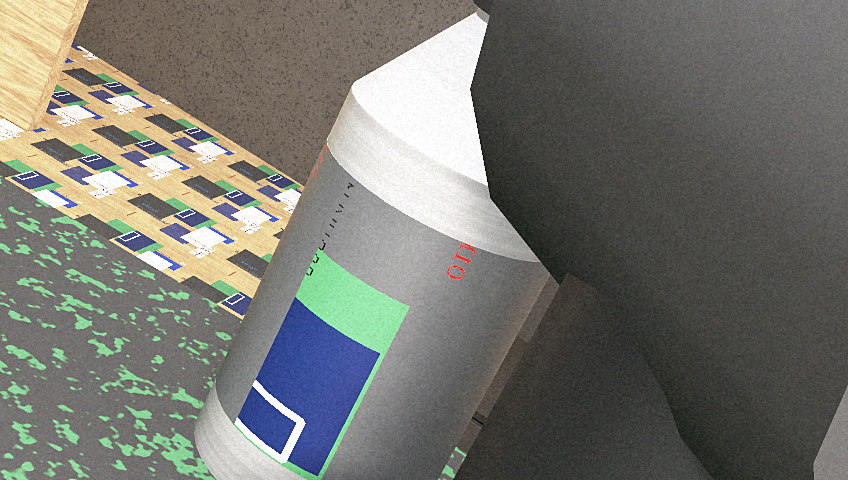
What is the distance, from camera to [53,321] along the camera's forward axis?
352mm

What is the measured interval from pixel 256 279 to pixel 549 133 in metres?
2.09

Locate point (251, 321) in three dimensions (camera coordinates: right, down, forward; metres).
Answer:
(-0.043, 0.020, 0.318)

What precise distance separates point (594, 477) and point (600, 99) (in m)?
0.06

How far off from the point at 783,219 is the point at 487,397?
64.55 inches

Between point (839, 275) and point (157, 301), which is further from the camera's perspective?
point (157, 301)

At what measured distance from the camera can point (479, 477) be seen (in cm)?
21.0

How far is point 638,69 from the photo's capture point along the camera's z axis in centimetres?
17.7

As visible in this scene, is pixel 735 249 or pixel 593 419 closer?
pixel 735 249

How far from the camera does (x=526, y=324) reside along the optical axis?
5.453 feet

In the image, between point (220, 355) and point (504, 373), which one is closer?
point (220, 355)

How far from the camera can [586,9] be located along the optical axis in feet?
0.64

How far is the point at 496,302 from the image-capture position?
29.9 centimetres

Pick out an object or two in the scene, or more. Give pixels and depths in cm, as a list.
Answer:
- bottle [378,290]: 29.3 cm

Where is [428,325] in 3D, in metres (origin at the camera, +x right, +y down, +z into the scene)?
(0.001, 0.020, 0.295)

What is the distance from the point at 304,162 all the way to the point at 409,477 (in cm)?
252.4

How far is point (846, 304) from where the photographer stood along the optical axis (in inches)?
5.28

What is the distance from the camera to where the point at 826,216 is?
5.45 inches
